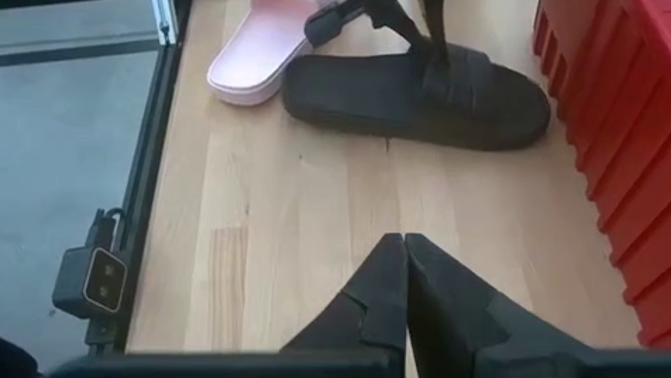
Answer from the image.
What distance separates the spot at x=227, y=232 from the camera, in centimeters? About 42.9 centimeters.
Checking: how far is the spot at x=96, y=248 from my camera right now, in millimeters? 374 millimeters or so.
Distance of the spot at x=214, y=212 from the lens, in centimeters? The spot at x=214, y=212 sits about 44.2 centimeters away.
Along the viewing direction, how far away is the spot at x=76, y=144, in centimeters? It's roughly 155.6 centimeters from the lens.
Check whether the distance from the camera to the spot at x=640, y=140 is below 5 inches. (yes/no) No.
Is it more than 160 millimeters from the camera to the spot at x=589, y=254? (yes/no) Yes.
